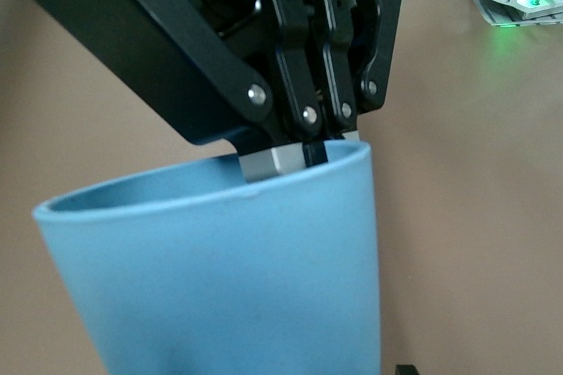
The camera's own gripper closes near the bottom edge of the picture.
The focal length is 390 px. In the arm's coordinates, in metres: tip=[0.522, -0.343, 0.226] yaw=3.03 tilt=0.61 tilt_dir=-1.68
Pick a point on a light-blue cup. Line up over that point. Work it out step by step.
Light-blue cup: at (225, 293)
Where the gripper would land: (282, 371)
Offset right in the picture ≈ -0.006 m
Offset up in the picture ≈ 0.001 m
Picture right, in the arm's axes = (cos(yaw), sin(yaw)) = (cos(3.03), sin(3.03)) = (-0.994, 0.111)
Picture up, in the arm's axes = (-sin(yaw), cos(yaw)) = (-0.111, -0.994)
Move = offset right × picture right + offset up × picture up = -0.006 × (-0.994, 0.111) + 0.001 × (-0.111, -0.994) = (0.006, -0.002) m
New position = tip + move = (0.522, -0.343) + (0.006, -0.002) = (0.528, -0.345) m
Distance to move = √(0.006² + (-0.002)²) = 0.006 m
Lined up to begin with (within 0.02 m)? 0.006 < 0.02, so yes
